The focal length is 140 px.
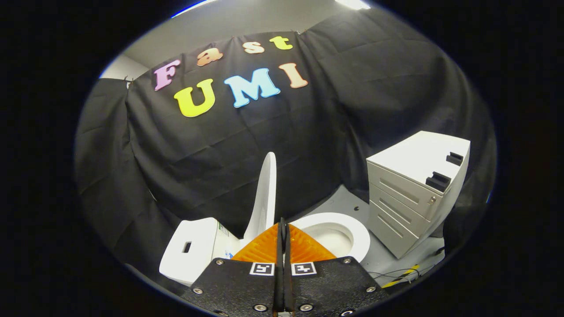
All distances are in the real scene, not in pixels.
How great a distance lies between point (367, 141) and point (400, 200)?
31.59 inches

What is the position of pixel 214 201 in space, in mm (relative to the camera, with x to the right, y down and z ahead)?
(-560, 331, 994)

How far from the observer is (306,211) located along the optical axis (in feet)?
4.299

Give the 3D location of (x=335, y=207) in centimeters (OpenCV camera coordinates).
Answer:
(45.1, 45.8, 124.2)

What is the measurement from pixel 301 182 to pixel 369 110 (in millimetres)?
881

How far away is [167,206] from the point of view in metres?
0.806

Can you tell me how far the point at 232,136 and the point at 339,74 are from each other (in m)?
1.037

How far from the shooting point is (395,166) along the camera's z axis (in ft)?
1.374

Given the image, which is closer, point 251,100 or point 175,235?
point 175,235

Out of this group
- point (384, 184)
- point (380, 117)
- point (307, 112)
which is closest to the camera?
point (384, 184)

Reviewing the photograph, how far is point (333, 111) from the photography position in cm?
115.6

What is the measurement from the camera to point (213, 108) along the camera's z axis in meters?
0.900

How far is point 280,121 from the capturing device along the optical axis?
42.31 inches

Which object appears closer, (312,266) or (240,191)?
(312,266)

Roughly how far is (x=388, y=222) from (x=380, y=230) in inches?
5.48

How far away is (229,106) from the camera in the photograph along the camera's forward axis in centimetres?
93.5

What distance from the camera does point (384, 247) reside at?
556 millimetres

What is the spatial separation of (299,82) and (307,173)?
92.6 centimetres

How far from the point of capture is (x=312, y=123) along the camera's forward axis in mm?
1174

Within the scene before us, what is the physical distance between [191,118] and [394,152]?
1.285 metres

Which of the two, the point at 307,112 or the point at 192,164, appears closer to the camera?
the point at 192,164

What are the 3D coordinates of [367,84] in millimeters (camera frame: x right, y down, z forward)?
(592, -676, 780)

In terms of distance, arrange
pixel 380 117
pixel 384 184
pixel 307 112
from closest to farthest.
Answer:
pixel 384 184 → pixel 380 117 → pixel 307 112
